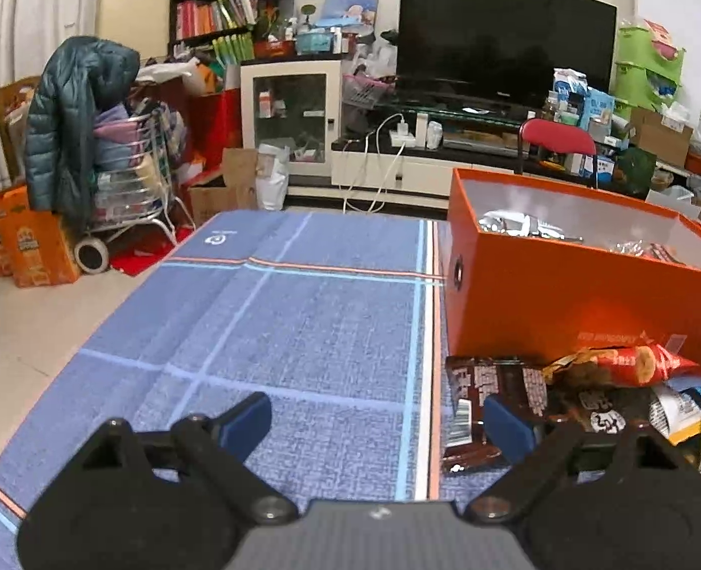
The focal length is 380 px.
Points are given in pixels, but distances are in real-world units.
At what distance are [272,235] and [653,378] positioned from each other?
41.4cm

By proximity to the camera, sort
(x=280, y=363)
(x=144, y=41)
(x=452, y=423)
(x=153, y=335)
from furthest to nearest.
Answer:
(x=144, y=41) > (x=153, y=335) > (x=280, y=363) > (x=452, y=423)

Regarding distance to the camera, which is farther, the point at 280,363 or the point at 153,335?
the point at 153,335

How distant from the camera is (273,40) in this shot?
142.2 centimetres

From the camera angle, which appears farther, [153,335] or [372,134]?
[372,134]

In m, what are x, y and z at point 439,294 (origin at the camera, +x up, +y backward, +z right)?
(-0.009, -0.340, 0.082)

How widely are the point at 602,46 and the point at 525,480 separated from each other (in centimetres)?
193.7

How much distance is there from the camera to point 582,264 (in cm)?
19.7

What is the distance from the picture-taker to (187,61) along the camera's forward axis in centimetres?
126.6

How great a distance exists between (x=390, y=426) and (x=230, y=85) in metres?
1.736

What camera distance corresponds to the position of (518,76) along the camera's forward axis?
4.598 feet

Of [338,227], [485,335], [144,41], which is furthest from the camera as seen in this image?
[144,41]

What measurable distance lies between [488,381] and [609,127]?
5.331 ft

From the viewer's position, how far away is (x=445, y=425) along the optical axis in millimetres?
214

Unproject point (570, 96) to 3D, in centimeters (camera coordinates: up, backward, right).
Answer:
(83.5, -126.6, 92.2)

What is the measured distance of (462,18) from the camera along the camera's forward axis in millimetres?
1332

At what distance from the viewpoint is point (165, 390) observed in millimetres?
238

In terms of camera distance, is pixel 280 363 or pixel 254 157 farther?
pixel 254 157

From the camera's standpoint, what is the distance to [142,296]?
1.115ft

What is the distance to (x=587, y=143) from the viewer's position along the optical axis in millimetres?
1088

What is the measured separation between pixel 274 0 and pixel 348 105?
0.844 m

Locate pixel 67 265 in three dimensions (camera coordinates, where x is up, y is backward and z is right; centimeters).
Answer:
(9.1, -111.7, -107.4)

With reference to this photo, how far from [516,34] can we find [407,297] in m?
1.646
